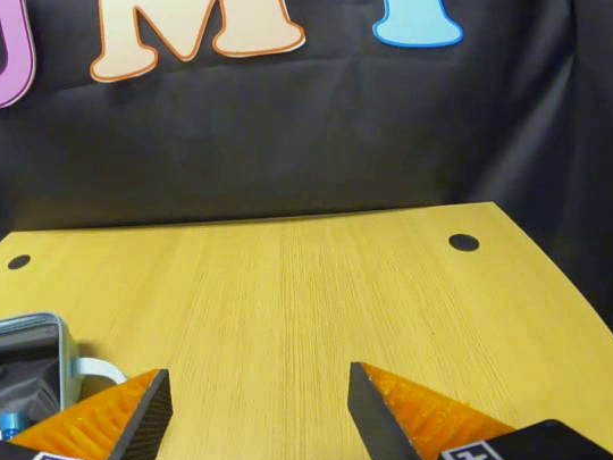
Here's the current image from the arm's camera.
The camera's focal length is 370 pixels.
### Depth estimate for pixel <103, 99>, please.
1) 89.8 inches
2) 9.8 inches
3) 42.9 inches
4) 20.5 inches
4

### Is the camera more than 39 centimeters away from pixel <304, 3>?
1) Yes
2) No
1

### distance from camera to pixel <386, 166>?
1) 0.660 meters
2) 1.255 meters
1

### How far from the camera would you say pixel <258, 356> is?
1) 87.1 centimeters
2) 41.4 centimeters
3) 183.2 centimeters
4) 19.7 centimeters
2

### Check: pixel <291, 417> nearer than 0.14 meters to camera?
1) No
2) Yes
1

